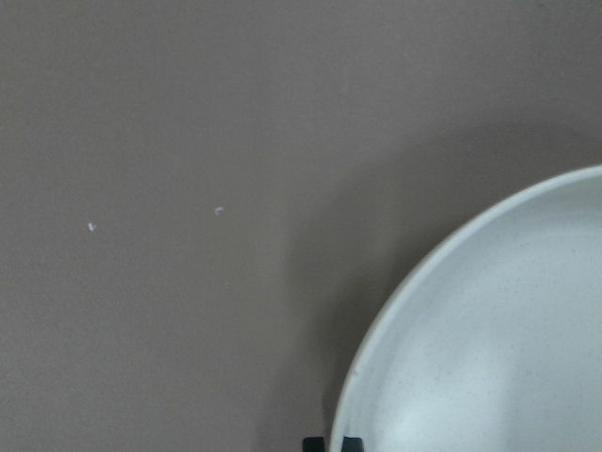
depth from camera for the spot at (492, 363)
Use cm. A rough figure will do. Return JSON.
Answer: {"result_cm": 16}
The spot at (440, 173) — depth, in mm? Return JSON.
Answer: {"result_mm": 160}
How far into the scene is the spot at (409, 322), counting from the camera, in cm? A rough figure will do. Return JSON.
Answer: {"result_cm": 15}
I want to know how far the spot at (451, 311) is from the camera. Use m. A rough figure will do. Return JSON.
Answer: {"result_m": 0.16}
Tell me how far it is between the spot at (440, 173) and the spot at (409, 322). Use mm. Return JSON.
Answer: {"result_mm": 55}
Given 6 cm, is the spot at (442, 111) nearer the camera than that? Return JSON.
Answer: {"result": false}
